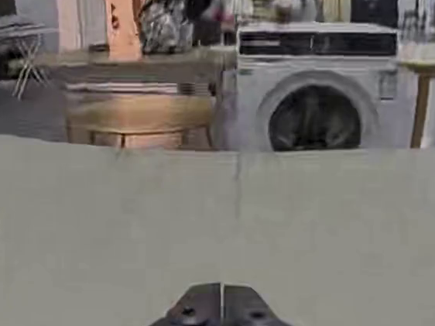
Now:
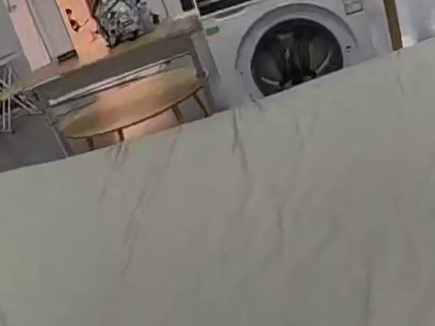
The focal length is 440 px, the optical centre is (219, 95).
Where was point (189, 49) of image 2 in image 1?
[216, 81]
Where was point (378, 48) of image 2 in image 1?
[397, 140]
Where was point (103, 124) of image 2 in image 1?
[109, 123]
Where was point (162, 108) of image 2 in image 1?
[171, 128]
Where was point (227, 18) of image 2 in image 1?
[264, 65]
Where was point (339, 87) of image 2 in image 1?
[349, 165]
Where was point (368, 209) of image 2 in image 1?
[342, 290]
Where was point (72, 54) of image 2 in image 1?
[104, 48]
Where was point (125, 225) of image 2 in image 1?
[101, 227]
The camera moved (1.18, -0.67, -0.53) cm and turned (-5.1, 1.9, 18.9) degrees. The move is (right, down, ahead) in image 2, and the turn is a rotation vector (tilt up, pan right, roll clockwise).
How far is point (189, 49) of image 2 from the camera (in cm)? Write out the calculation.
Match in image 1: (216, 81)
Lens distortion: small
With the camera's turn undone = (216, 81) rotated by (5.1, -1.9, -18.9) degrees = (191, 46)
Shift in y = 46 - 49 = -3 px, too small to triangulate
Estimated depth ≈ 176.1 cm
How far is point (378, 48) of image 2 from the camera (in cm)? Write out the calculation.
Match in image 1: (397, 140)
Lens distortion: too large to triangulate
Estimated depth ≈ 163.0 cm
